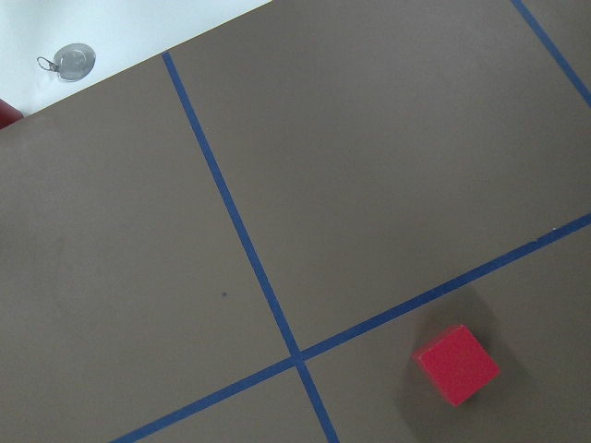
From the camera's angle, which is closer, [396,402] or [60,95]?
[396,402]

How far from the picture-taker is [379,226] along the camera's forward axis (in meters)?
0.458

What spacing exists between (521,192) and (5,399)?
0.593 metres

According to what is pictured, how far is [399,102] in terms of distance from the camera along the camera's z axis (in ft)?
1.603

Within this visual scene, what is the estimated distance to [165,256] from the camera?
0.476 meters

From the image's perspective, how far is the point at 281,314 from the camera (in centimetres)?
44.8

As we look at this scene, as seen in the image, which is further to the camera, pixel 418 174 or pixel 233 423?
pixel 418 174

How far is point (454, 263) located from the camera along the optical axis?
441 millimetres

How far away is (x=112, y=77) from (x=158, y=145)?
0.117 meters

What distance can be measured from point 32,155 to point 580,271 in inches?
24.72

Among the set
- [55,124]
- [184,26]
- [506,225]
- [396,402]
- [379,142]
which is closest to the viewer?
[396,402]

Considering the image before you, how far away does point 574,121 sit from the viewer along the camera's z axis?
46.2 cm

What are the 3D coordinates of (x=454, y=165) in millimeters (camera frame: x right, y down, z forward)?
(173, -63, 465)

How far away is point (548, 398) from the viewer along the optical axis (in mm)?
403

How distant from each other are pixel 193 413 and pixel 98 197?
0.871 feet

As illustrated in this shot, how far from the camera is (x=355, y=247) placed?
455mm

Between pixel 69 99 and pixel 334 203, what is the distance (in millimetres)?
359

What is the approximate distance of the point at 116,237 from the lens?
0.487 meters

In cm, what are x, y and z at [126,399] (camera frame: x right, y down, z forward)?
(-17.5, 18.2, 44.4)

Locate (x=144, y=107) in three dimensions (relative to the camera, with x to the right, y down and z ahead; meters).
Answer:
(-0.184, -0.141, 0.523)

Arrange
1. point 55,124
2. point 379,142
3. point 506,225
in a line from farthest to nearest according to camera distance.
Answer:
point 55,124 → point 379,142 → point 506,225

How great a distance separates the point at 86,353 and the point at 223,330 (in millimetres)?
152
